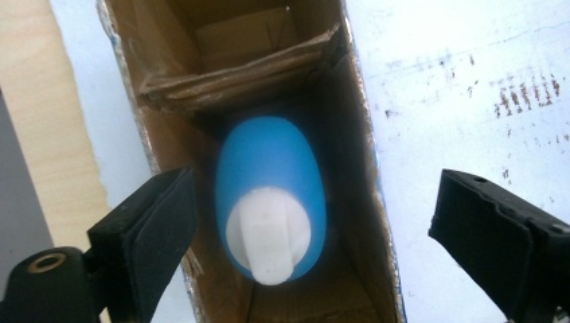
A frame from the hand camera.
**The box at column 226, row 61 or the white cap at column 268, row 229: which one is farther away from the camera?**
the box

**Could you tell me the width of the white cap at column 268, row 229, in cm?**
3 centimetres

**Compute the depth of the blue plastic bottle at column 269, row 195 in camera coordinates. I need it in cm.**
11 centimetres

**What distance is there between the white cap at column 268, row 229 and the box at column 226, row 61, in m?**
0.23 metres

